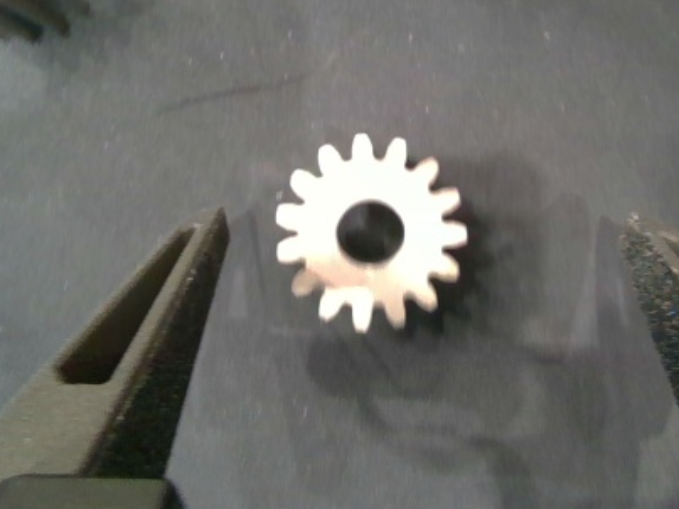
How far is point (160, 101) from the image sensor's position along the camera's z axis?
5.76 inches

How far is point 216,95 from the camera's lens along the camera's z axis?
0.145 m

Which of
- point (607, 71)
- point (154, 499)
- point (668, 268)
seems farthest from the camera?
point (607, 71)

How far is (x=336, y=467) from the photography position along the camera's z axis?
0.500 feet

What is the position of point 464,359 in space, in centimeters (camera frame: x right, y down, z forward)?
(3.4, 2.9, 14.7)

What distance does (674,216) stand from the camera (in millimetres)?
140

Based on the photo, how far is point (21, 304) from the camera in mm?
153

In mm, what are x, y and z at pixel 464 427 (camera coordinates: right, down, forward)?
(34, 47, 149)

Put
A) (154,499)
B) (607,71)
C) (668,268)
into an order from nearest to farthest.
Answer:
(154,499)
(668,268)
(607,71)

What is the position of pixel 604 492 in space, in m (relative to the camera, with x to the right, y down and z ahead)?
(0.074, 0.067, 0.148)

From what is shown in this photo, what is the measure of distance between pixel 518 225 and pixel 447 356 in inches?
1.59

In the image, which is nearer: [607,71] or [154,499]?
[154,499]

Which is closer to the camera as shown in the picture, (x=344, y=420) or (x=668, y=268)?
(x=668, y=268)

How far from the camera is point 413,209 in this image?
0.397ft

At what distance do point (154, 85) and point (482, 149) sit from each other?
0.289ft

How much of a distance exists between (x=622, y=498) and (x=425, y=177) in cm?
10.8

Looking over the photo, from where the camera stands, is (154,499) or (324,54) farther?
(324,54)

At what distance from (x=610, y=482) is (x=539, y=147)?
0.312 ft

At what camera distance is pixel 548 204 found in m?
0.142

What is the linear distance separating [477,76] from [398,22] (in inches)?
0.98

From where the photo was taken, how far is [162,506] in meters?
0.063

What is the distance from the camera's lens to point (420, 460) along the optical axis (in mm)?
151

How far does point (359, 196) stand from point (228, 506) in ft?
0.316
